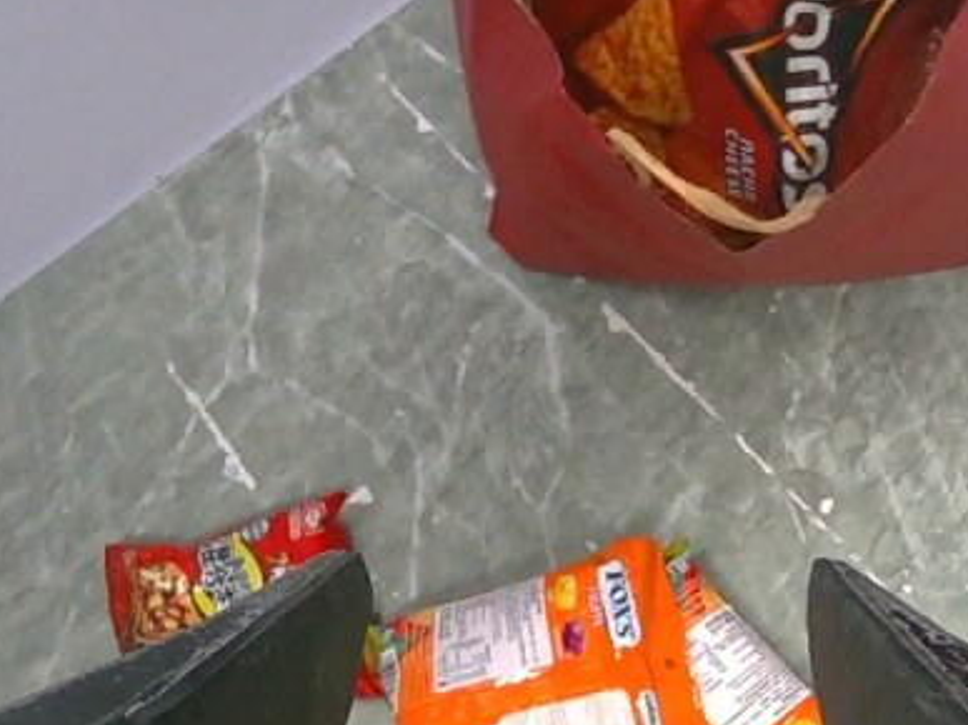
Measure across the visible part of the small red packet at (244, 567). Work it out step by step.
Physical size: about 13.4 cm
Edges: (109, 600), (350, 543)
Size in the image = sqrt((350 - 109)^2 + (600 - 543)^2) = 248 px
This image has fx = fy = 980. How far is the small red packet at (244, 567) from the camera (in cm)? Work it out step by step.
Depth = focal length * physical size / size in the image = 980 * 13.4 / 248 = 53.0 cm
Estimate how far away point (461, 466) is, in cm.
55.7
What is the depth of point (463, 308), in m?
0.590
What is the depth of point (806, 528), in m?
0.527
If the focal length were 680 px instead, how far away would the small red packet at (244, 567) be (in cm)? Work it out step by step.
Depth = focal length * physical size / size in the image = 680 * 13.4 / 248 = 36.7 cm
